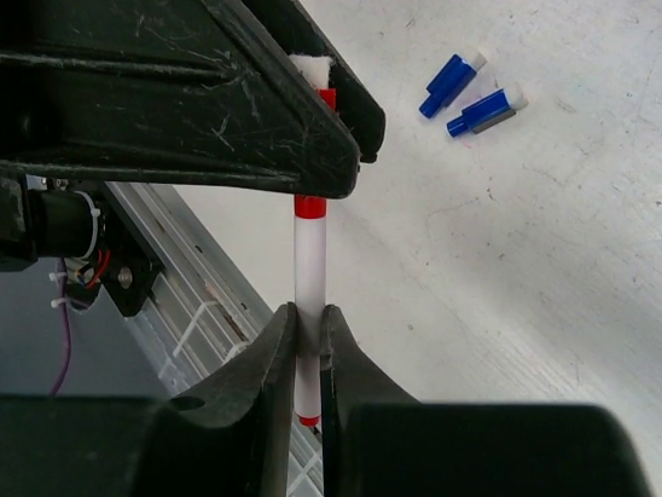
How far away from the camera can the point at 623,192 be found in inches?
8.46

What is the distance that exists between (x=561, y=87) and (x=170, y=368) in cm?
35.7

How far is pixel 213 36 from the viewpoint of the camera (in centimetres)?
9.6

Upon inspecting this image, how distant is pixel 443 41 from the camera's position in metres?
0.27

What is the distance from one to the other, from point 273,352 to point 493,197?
7.18 inches

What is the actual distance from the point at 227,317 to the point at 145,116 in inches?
11.41

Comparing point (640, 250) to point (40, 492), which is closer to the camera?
point (40, 492)

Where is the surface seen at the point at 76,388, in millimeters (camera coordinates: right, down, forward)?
(-273, 151, 500)

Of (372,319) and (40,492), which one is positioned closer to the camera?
(40,492)

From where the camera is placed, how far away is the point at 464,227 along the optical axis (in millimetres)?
258

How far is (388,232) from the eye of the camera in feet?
0.94

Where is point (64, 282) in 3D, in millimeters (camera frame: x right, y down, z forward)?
(-289, 37, 509)

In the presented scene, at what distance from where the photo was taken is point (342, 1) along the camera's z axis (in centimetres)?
30.7

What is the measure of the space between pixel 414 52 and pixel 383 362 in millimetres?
183

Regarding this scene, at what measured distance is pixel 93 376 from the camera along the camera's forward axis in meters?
0.48

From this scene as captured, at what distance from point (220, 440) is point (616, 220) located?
0.725 ft

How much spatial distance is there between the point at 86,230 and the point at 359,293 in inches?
11.14

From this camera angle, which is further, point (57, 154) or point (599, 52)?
point (599, 52)

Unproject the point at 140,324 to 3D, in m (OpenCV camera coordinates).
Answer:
(-0.176, 0.071, 0.435)

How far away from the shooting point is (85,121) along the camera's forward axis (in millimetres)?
109

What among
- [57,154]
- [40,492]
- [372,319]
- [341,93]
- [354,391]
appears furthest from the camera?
[372,319]

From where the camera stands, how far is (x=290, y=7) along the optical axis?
12.8cm

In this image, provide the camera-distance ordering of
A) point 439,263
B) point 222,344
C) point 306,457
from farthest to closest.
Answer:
point 222,344
point 306,457
point 439,263
